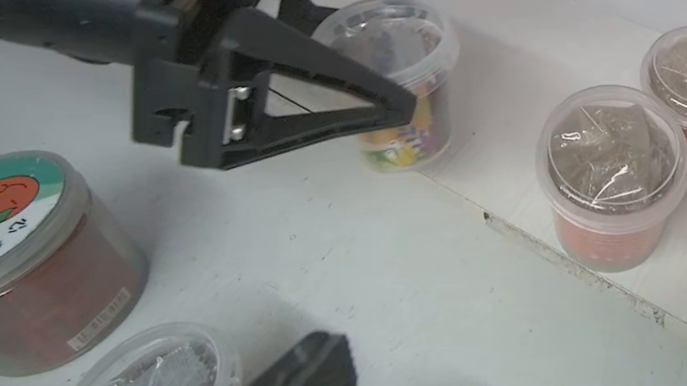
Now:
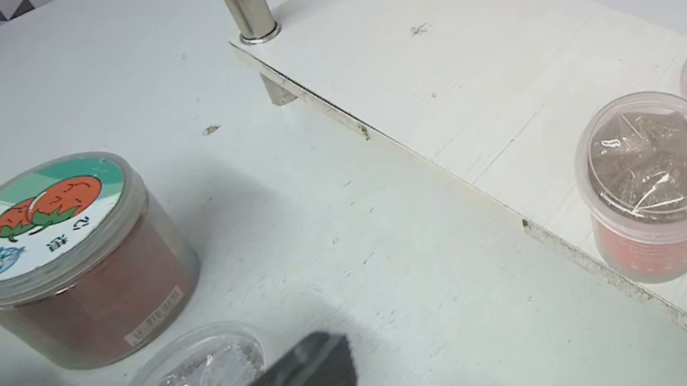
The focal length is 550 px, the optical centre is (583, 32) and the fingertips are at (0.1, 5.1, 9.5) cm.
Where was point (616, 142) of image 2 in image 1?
[576, 136]
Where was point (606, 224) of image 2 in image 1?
[565, 216]
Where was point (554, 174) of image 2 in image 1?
[515, 167]
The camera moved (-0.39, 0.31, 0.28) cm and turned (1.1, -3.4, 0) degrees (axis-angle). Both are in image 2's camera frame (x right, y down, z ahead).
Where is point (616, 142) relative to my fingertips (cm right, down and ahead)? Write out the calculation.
Same point in image 1: (576, 136)
Lens distortion: small
Without the rotation = (576, 136) rotated by (-1.1, 3.4, 0) degrees = (609, 147)
Disparity in x = 609 - 616 = -7 px, too small to triangulate
Depth by eye ≈ 28.3 cm
Right of the camera ≈ 1.7 cm
Down from the camera ≈ 5.3 cm
From the fingertips = (right, down, depth) - fingertips = (1.7, 5.3, 28.3) - (0.1, 5.1, 9.5) = (1.6, 0.2, 18.8) cm
If I closed now, would that point be between the fingertips? no
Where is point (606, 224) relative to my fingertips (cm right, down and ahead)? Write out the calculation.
Same point in image 1: (565, 216)
Lens distortion: small
Without the rotation = (565, 216) rotated by (-1.1, 3.4, 0) degrees = (598, 228)
Disparity in x = 598 - 606 = -8 px, too small to triangulate
Depth by eye ≈ 26.0 cm
Right of the camera ≈ 1.0 cm
Down from the camera ≈ 8.5 cm
From the fingertips = (right, down, depth) - fingertips = (1.0, 8.5, 26.0) - (0.1, 5.1, 9.5) = (0.9, 3.4, 16.5) cm
If I closed now, would that point be between the fingertips? no
